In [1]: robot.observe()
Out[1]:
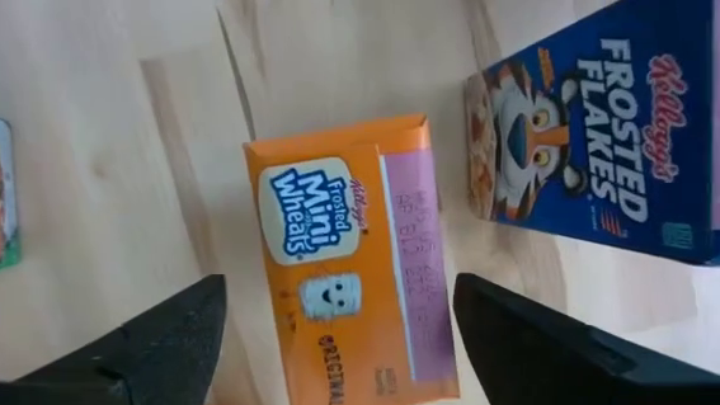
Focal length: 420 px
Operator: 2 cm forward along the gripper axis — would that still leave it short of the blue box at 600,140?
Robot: Yes.
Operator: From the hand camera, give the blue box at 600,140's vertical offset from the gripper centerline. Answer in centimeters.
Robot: Up by 3.5 cm.
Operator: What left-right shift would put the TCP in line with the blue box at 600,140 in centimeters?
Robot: Right by 7.9 cm.
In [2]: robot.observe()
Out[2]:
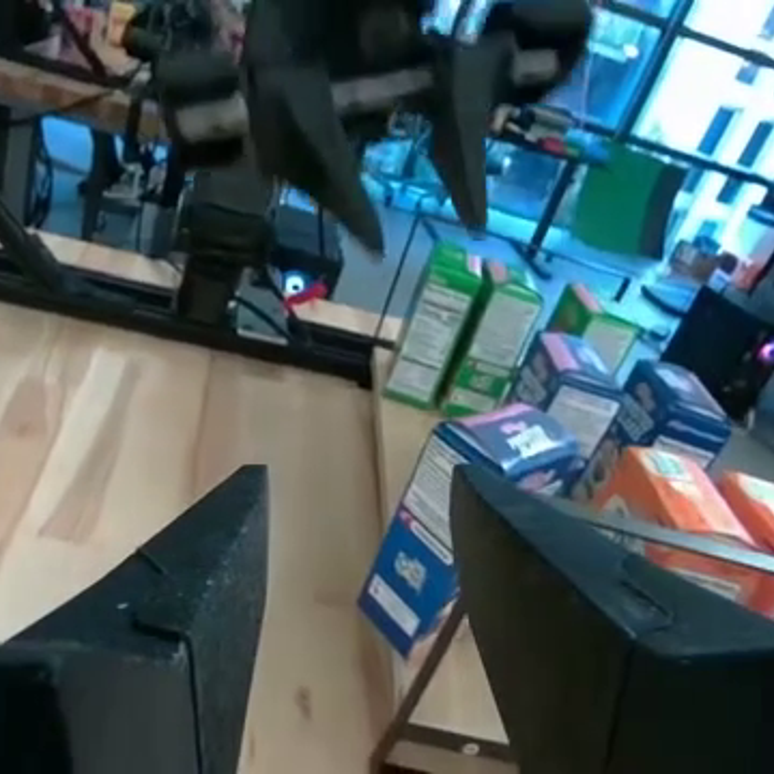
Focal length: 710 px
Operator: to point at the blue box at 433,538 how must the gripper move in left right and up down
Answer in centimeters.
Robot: Right by 4.7 cm, then down by 12.9 cm.
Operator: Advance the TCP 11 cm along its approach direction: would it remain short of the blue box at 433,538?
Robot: Yes.
